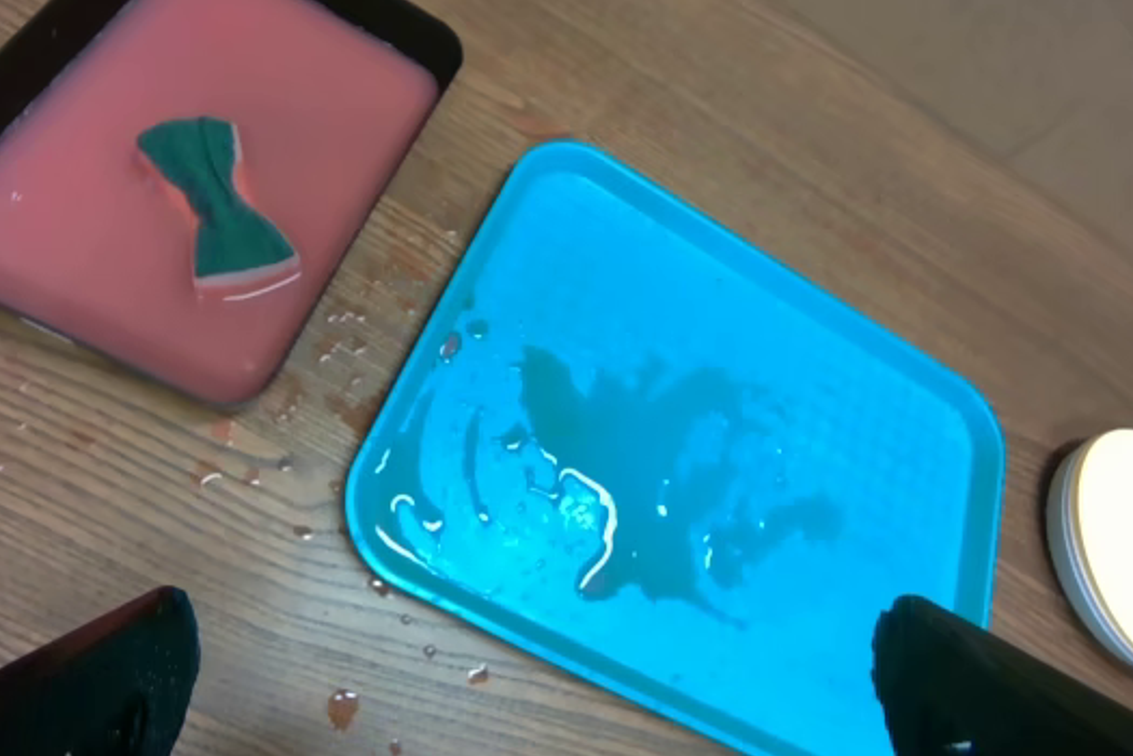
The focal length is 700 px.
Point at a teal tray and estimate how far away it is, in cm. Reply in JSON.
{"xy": [676, 465], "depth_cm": 43.0}
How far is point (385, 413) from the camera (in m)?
0.374
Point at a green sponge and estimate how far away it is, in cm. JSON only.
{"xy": [244, 255], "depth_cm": 36.3}
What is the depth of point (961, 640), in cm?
7.8
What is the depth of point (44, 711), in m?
0.066
